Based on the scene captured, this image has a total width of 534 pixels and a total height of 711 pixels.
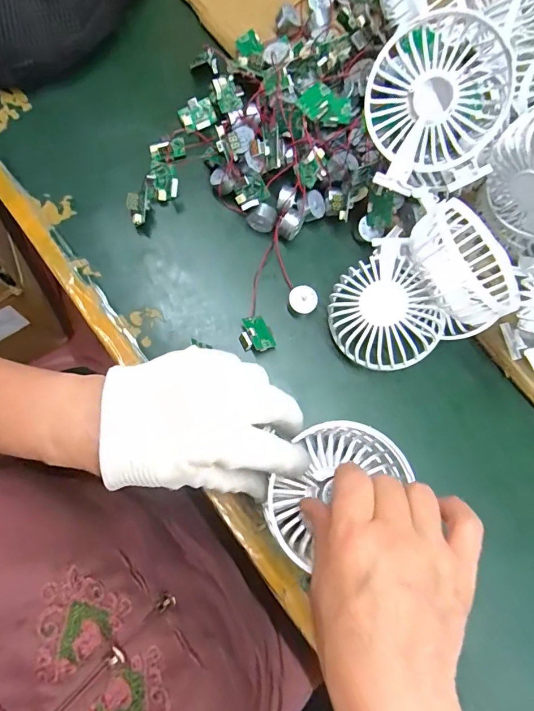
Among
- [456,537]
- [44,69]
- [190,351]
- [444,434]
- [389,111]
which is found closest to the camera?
[456,537]

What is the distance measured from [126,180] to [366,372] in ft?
0.857

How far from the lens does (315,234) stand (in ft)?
1.256

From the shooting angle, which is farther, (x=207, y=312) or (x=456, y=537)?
(x=207, y=312)

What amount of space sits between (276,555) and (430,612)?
5.70 inches

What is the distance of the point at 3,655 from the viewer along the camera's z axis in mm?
182

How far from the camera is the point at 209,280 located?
14.33 inches

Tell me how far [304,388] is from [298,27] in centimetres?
33.5

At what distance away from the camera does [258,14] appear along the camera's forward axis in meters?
0.560

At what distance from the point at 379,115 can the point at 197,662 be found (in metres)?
0.381

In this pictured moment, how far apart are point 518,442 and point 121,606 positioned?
312mm

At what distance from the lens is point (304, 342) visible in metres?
0.355

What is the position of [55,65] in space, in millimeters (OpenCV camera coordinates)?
(-194, -265, 395)

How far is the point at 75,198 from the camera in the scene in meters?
0.370

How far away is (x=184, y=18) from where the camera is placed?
1.372 ft

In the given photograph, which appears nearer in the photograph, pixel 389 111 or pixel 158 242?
pixel 389 111

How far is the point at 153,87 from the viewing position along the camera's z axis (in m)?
0.398

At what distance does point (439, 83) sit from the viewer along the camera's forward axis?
295mm

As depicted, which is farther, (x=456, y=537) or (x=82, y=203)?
(x=82, y=203)

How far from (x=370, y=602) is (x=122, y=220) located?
32.9cm

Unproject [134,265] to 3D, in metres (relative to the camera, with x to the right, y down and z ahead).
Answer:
(-0.109, -0.075, 0.357)

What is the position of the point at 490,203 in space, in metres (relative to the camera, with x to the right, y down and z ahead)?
(0.172, -0.118, 0.333)

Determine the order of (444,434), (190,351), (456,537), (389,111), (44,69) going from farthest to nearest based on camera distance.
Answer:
(44,69) → (444,434) → (389,111) → (190,351) → (456,537)
